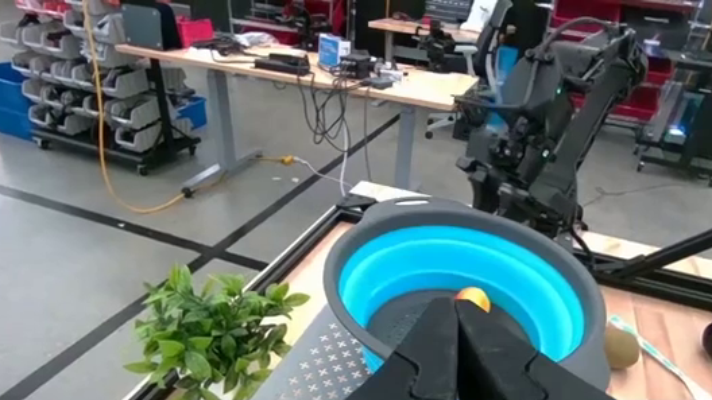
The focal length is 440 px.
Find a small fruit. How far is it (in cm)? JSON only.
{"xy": [619, 342], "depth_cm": 56.2}
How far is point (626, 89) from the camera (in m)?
0.697
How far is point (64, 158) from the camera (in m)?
2.839
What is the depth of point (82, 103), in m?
2.704
